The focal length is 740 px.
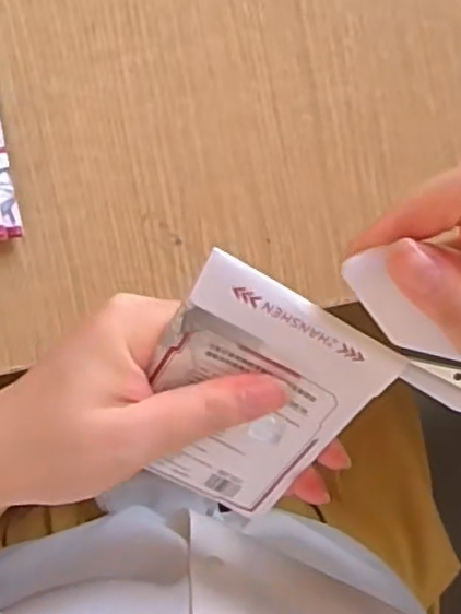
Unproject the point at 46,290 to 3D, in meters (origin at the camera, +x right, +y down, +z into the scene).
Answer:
(-0.080, -0.007, 0.330)

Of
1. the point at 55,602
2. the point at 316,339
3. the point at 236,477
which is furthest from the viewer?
the point at 55,602

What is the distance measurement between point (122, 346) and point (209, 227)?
9.8 centimetres

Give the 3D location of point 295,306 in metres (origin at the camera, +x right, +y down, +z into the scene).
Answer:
(0.021, 0.000, 0.235)

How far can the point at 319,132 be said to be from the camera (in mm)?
326

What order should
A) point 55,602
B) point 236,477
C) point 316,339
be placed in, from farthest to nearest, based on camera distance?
1. point 55,602
2. point 236,477
3. point 316,339

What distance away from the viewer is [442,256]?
210 millimetres

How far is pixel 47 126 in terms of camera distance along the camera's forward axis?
32.5 centimetres

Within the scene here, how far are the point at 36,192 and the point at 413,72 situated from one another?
171mm

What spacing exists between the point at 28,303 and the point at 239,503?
0.422ft

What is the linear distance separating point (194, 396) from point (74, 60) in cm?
16.3

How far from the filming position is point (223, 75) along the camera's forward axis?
12.77 inches

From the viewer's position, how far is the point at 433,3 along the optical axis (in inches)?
12.70

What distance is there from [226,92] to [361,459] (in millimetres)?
280

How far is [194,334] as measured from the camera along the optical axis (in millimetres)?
245

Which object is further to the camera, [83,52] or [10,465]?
[83,52]

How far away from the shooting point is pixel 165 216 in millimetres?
328

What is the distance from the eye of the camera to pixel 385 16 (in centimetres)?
32.3

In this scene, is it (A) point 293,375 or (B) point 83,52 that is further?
(B) point 83,52

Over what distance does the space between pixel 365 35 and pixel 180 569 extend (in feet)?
0.804

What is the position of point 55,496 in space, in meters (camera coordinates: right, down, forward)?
(-0.058, 0.063, 0.244)

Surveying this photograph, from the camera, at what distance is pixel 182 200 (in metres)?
0.327

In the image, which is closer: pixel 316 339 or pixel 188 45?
pixel 316 339
